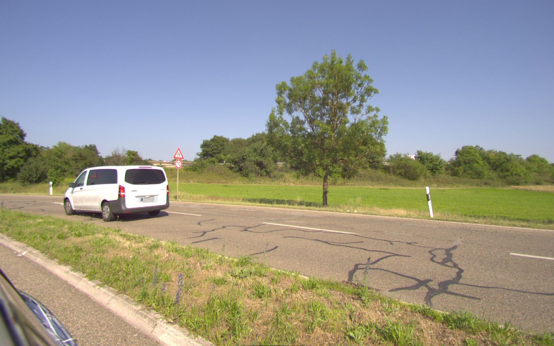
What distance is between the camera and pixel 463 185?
57462mm

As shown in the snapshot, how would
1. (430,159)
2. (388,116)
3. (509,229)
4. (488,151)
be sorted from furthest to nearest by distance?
(488,151) → (430,159) → (388,116) → (509,229)

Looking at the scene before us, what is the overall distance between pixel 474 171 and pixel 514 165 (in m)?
12.9

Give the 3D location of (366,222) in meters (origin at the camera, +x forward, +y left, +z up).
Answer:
(8.83, -2.87, -1.49)

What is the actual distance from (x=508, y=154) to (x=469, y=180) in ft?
66.0

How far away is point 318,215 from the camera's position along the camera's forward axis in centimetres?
1052

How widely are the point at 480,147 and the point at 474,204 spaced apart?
62889 millimetres

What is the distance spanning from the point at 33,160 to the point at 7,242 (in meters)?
37.3

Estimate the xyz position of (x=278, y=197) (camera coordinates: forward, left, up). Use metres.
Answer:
(25.93, -0.47, -2.19)

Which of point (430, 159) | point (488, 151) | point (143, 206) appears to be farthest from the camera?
point (488, 151)

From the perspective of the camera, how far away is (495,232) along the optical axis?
280 inches

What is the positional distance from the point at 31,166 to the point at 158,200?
35.8m

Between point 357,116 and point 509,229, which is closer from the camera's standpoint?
point 509,229

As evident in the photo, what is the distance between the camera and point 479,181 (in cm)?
6279

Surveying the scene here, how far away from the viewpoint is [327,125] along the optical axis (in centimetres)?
1562

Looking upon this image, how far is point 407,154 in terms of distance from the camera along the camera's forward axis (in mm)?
63910

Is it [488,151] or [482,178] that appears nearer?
[482,178]

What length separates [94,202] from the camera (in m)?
10.0

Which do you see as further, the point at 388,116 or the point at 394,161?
the point at 394,161

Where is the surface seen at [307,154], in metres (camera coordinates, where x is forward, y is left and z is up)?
(13.78, -1.68, 0.80)

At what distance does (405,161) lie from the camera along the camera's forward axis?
202 feet

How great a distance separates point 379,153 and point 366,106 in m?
2.20

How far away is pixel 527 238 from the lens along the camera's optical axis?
21.1ft
